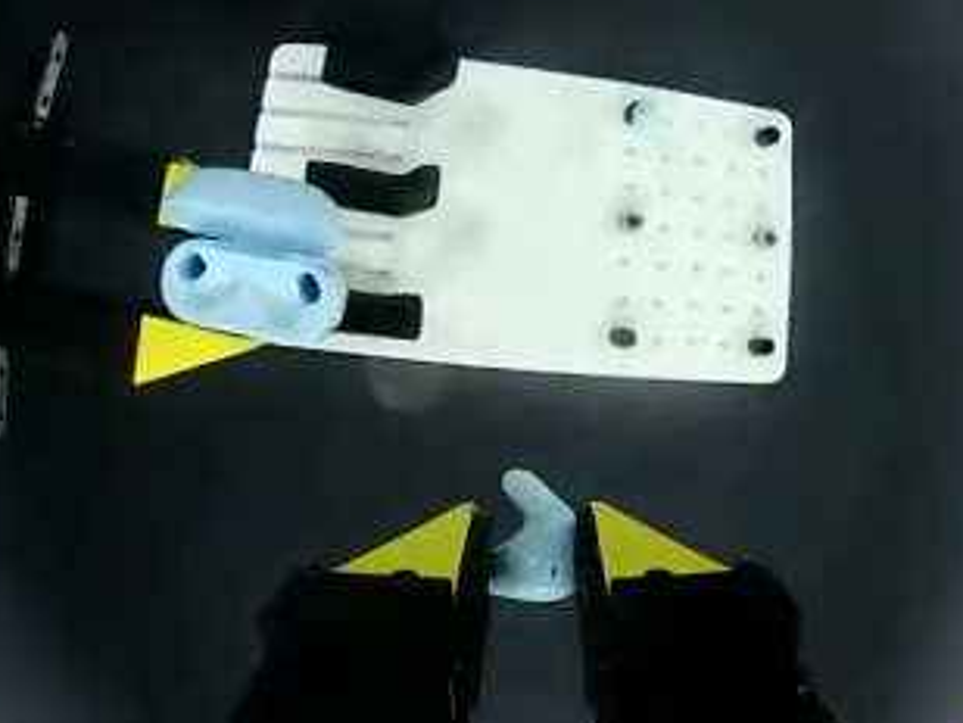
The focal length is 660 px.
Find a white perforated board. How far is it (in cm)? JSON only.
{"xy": [593, 241], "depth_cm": 34.0}
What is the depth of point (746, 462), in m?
0.355
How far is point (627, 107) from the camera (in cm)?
34.5
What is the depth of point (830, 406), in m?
0.368
